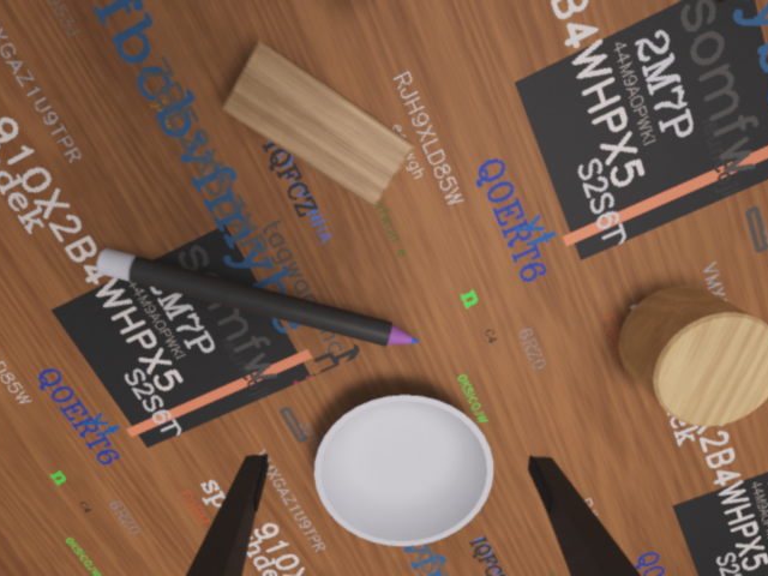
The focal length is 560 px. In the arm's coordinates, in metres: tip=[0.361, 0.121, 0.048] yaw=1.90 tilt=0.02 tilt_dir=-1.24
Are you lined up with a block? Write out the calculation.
Block: at (317, 124)
Going straight down, the gripper lands at: (385, 296)
Error right in the image ~ -0.028 m
Error up in the image ~ 0.078 m
Image right, in the arm's axes = (cos(yaw), sin(yaw)) = (cos(1.90), sin(1.90)) = (-0.323, 0.946)
Image up, in the arm's axes = (-sin(yaw), cos(yaw)) = (-0.946, -0.323)
Move = error right * image right + error up * image up = -0.028 * (-0.323, 0.946) + 0.078 * (-0.946, -0.323) = (-0.065, -0.052) m
New position = tip + move = (0.361, 0.121) + (-0.065, -0.052) = (0.296, 0.069) m
Length of the move = sqrt((-0.065)**2 + (-0.052)**2) = 0.083 m
Lined up (within 0.02 m)? 0.083 >= 0.02, so no
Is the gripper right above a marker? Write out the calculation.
Marker: at (250, 298)
Going straight down, the gripper lands at: (385, 296)
Error right in the image ~ -0.062 m
Error up in the image ~ 0.002 m
Image right, in the arm's axes = (cos(yaw), sin(yaw)) = (cos(1.90), sin(1.90)) = (-0.323, 0.946)
Image up, in the arm's axes = (-sin(yaw), cos(yaw)) = (-0.946, -0.323)
Move = error right * image right + error up * image up = -0.062 * (-0.323, 0.946) + 0.002 * (-0.946, -0.323) = (0.018, -0.059) m
New position = tip + move = (0.361, 0.121) + (0.018, -0.059) = (0.379, 0.062) m
Length of the move = sqrt(0.018**2 + (-0.059)**2) = 0.062 m
Lined up (within 0.02 m)? 0.062 >= 0.02, so no
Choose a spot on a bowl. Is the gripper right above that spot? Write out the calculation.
Bowl: at (403, 471)
Going straight down, the gripper lands at: (385, 296)
Error right in the image ~ 0.011 m
Error up in the image ~ -0.095 m
Image right, in the arm's axes = (cos(yaw), sin(yaw)) = (cos(1.90), sin(1.90)) = (-0.323, 0.946)
Image up, in the arm's axes = (-sin(yaw), cos(yaw)) = (-0.946, -0.323)
Move = error right * image right + error up * image up = 0.011 * (-0.323, 0.946) + (-0.095) * (-0.946, -0.323) = (0.086, 0.041) m
New position = tip + move = (0.361, 0.121) + (0.086, 0.041) = (0.447, 0.162) m
Length of the move = sqrt(0.086**2 + 0.041**2) = 0.095 m
Lined up (within 0.02 m)? 0.095 >= 0.02, so no
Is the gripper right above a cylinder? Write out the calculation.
Cylinder: at (700, 355)
Going straight down, the gripper lands at: (385, 296)
Error right in the image ~ 0.127 m
Error up in the image ~ -0.011 m
Image right, in the arm's axes = (cos(yaw), sin(yaw)) = (cos(1.90), sin(1.90)) = (-0.323, 0.946)
Image up, in the arm's axes = (-sin(yaw), cos(yaw)) = (-0.946, -0.323)
Move = error right * image right + error up * image up = 0.127 * (-0.323, 0.946) + (-0.011) * (-0.946, -0.323) = (-0.031, 0.124) m
New position = tip + move = (0.361, 0.121) + (-0.031, 0.124) = (0.330, 0.245) m
Length of the move = sqrt((-0.031)**2 + 0.124**2) = 0.128 m
Lined up (within 0.02 m)? 0.128 >= 0.02, so no
